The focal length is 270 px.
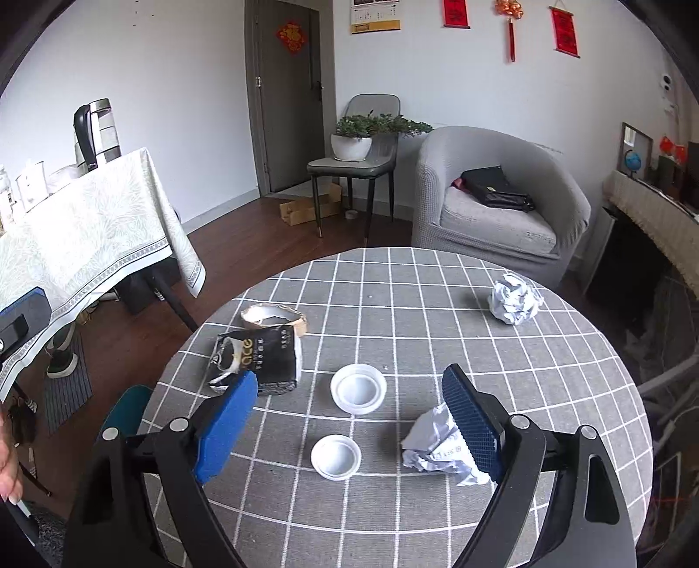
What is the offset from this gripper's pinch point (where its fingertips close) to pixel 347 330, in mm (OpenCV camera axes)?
(-2, -3, 118)

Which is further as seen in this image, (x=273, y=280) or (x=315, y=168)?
(x=315, y=168)

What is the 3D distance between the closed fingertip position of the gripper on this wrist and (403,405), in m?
0.08

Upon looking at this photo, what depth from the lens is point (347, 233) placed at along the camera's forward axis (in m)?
1.57

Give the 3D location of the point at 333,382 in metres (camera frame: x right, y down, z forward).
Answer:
(-0.012, 0.066, 0.193)

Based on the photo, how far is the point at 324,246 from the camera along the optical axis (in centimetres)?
145.3

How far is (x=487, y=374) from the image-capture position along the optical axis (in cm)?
19.9

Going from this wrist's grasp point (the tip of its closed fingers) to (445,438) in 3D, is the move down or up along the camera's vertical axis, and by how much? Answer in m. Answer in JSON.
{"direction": "down", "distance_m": 0.044}

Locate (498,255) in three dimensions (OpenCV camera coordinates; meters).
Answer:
(0.569, -0.147, 0.898)

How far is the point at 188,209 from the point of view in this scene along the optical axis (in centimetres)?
170.7

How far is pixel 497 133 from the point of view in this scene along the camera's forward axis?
1.05 m

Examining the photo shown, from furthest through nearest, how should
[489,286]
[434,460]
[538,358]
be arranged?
1. [489,286]
2. [538,358]
3. [434,460]

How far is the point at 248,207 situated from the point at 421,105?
1573mm

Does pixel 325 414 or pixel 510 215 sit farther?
pixel 510 215

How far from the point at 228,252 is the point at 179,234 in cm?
94.5

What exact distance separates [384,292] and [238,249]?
1.42m

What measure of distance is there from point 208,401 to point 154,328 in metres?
1.22

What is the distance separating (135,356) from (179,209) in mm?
1253

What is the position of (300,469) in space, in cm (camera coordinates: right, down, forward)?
(-3.2, 11.5, 14.7)

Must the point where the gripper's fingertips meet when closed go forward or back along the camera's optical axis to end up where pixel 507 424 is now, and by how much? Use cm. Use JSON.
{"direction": "back", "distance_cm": 6.3}

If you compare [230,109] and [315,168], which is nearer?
[315,168]

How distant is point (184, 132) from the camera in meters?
1.41

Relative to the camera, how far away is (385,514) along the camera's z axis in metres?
0.12

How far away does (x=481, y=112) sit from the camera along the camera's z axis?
106.5cm

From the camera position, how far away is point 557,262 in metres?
0.81

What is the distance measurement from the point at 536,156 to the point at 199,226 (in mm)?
2271

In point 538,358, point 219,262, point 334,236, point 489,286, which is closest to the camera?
point 538,358
